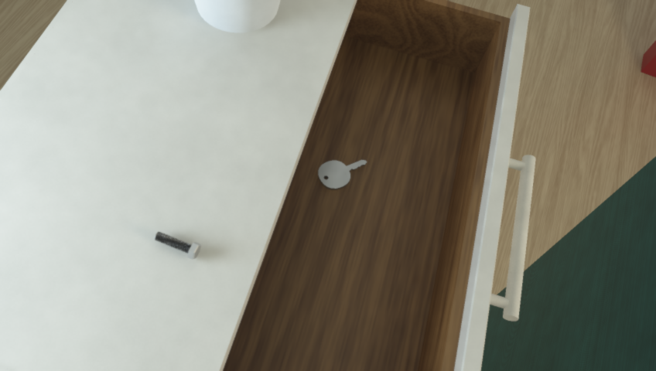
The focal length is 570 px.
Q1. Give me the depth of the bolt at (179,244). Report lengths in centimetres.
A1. 34.2 centimetres

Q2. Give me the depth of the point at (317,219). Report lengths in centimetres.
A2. 48.8 centimetres

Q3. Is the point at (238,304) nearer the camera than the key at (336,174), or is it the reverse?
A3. the point at (238,304)

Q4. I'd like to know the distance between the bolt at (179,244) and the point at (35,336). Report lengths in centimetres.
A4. 9.0 centimetres

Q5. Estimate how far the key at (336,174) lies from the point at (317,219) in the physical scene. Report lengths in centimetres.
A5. 4.7 centimetres

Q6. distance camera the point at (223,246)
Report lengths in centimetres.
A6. 35.3 centimetres

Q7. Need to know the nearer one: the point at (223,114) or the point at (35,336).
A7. the point at (35,336)

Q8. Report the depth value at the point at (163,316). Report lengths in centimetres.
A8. 32.8 centimetres

